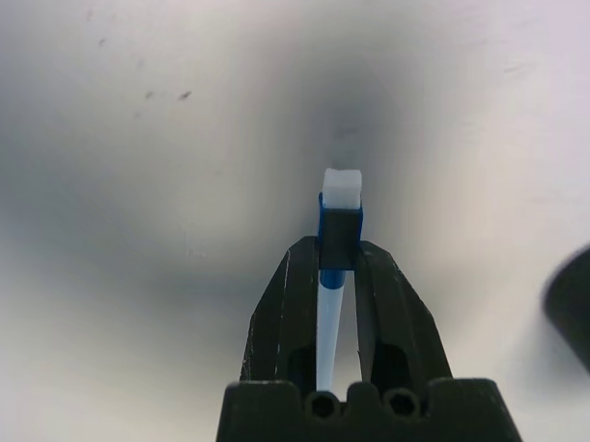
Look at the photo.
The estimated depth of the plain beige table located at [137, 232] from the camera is 13.6 centimeters.
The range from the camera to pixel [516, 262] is 15.9 centimeters.
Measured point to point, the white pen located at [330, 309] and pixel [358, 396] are 7.6 centimeters apart.
